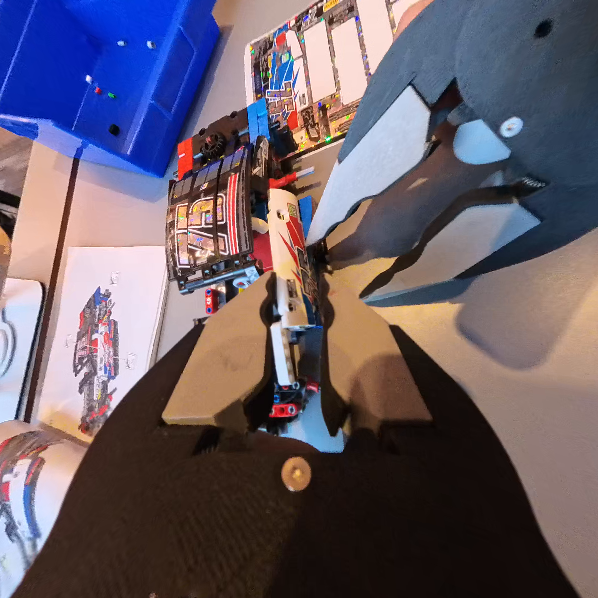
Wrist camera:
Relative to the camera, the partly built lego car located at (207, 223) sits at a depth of 6.4 inches.
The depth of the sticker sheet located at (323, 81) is 8.8 inches.
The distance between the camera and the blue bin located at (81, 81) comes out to 15.5 inches.
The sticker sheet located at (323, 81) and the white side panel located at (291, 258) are 7.2 inches apart.
